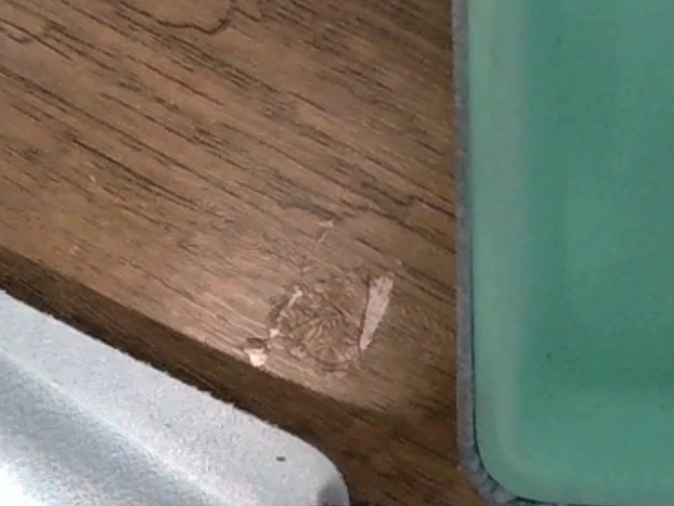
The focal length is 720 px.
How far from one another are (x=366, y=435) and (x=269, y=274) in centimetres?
2.6

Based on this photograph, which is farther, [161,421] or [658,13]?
[161,421]

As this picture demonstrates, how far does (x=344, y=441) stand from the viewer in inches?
3.89

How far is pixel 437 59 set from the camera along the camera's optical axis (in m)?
0.088

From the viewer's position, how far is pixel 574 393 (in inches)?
3.45

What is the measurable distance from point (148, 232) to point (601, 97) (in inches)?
2.41

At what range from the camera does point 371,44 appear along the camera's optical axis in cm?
8.9

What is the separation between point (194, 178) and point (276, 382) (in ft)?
0.100

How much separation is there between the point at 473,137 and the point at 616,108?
22 millimetres

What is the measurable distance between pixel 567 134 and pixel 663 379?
0.106ft

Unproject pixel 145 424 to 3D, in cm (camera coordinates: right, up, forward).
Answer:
(-2.8, -2.5, 10.2)

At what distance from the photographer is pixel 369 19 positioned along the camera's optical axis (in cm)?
8.9

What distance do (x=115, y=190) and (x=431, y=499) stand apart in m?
0.062

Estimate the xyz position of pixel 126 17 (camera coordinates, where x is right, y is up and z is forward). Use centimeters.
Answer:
(-2.8, 3.1, 9.5)

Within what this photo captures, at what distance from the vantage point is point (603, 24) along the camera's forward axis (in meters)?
0.082

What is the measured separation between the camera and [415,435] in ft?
0.317

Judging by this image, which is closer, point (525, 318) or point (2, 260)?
point (525, 318)

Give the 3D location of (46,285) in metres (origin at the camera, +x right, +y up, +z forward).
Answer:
(-0.043, -0.005, 0.105)

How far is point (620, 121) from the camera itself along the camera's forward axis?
0.272 feet

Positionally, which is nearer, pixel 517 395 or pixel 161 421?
pixel 517 395

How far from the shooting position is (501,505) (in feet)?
0.255
